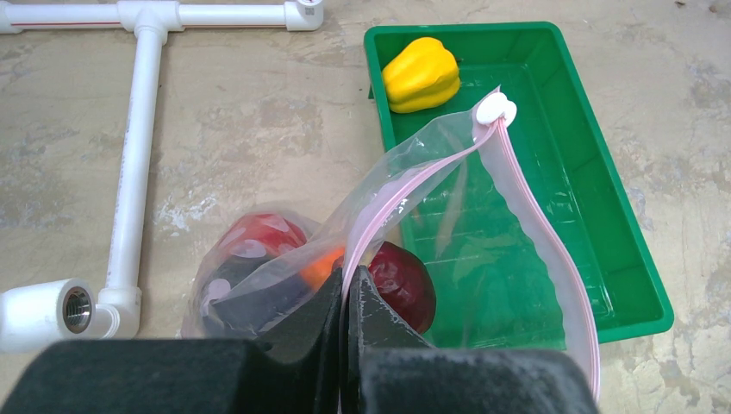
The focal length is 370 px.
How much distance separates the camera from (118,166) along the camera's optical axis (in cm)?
39.8

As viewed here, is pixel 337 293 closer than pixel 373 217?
Yes

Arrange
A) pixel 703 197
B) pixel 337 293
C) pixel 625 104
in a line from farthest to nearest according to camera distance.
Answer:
pixel 625 104
pixel 703 197
pixel 337 293

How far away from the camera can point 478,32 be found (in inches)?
17.34

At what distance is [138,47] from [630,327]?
595 mm

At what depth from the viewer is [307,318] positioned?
0.089 metres

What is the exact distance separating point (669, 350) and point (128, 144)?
0.615 meters

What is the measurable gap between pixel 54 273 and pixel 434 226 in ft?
1.259

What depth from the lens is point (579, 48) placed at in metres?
0.532

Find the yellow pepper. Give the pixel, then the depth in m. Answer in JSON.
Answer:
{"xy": [420, 76], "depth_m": 0.406}

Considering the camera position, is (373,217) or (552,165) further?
(552,165)

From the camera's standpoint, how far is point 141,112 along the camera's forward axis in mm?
395

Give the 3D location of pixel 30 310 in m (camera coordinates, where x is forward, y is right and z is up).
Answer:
(0.198, -0.184, -0.054)

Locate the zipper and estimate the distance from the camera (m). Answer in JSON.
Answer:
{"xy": [388, 203], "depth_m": 0.145}

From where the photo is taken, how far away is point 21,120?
40.5cm

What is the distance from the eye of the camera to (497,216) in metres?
0.422

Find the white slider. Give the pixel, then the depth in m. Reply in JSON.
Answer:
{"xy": [496, 108], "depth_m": 0.159}

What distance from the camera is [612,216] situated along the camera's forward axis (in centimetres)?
39.3

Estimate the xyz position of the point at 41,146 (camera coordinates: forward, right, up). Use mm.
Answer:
(398, -358, 70)

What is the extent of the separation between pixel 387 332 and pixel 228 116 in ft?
1.363
